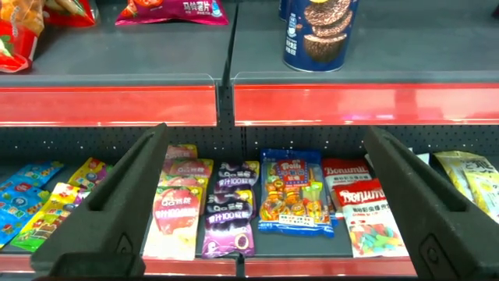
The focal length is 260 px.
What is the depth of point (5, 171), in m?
0.697
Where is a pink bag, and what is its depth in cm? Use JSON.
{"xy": [203, 12], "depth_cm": 36.3}
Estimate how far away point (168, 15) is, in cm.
36.8
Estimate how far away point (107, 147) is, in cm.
70.5
